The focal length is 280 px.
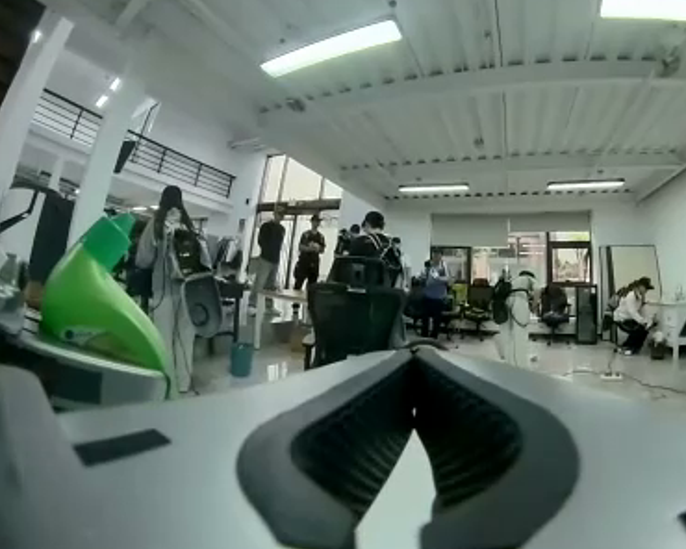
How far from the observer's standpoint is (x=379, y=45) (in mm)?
1809

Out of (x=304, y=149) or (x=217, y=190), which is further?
(x=217, y=190)

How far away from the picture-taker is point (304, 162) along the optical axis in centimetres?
407.2

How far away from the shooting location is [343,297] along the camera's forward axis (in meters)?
1.499

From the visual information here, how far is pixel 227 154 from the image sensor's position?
22.192 ft

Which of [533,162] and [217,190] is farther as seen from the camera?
[217,190]

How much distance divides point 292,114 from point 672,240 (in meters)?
5.580

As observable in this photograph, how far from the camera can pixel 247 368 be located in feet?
9.106

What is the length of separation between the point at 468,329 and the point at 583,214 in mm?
3005

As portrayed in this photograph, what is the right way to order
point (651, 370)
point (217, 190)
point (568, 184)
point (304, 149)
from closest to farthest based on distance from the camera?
point (651, 370)
point (568, 184)
point (304, 149)
point (217, 190)

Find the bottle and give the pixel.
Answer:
[106,292]

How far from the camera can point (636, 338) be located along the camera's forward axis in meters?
2.739

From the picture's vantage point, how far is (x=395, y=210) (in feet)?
17.214

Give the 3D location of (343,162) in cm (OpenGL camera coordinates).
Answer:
(-3.4, 186.5, -449.8)

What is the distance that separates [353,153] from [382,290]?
322.3 centimetres

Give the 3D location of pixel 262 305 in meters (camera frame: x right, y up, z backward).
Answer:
(-1.049, -0.408, -3.776)

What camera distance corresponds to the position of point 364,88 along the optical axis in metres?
2.415

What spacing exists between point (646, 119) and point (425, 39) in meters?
2.633
